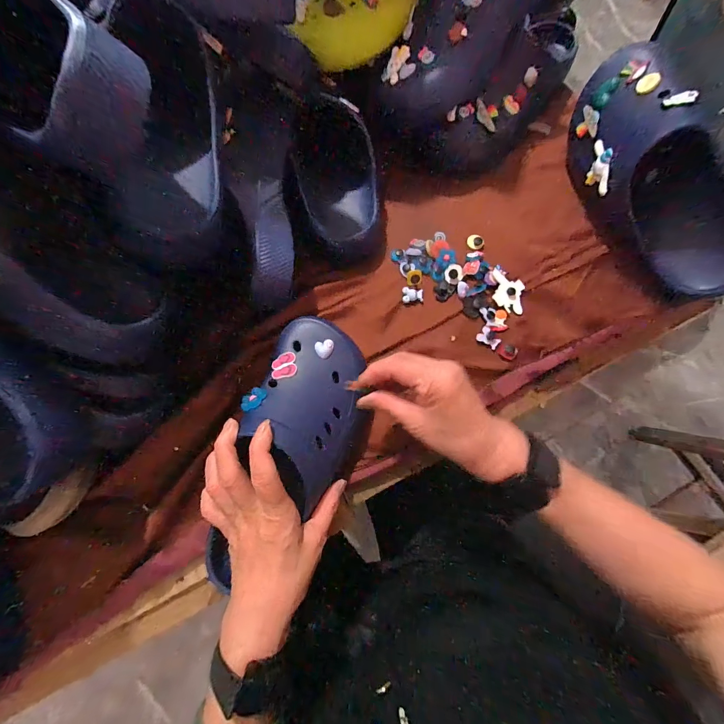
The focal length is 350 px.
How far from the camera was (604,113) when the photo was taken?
0.412m

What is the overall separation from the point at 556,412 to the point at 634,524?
751 mm

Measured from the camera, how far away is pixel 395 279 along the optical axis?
43.4 centimetres

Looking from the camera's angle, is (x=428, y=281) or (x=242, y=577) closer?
(x=242, y=577)

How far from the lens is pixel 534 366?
0.384 metres

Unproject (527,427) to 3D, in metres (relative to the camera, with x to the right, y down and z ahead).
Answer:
(0.456, 0.181, 0.955)

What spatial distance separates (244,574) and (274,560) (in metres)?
0.027

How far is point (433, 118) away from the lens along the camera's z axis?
1.421 ft

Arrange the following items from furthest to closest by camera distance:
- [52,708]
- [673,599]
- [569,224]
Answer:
[52,708], [569,224], [673,599]

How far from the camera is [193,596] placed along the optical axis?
1.134 feet

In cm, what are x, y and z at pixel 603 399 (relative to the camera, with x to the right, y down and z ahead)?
(62.6, 9.7, 90.2)

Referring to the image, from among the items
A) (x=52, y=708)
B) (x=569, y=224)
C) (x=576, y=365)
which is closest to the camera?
(x=576, y=365)

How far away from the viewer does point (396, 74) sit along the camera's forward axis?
41.1 centimetres

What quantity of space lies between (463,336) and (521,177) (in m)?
0.267

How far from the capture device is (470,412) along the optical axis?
0.271 metres

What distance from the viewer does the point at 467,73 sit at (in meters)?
0.417

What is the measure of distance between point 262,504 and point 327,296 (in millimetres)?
240

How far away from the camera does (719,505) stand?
72.9cm

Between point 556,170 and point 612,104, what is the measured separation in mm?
89

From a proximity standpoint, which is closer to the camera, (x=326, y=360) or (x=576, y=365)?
(x=326, y=360)

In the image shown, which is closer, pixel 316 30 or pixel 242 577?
pixel 242 577

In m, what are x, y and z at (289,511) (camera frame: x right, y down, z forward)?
(-0.059, 0.121, 0.282)

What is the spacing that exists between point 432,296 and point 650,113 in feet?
0.991
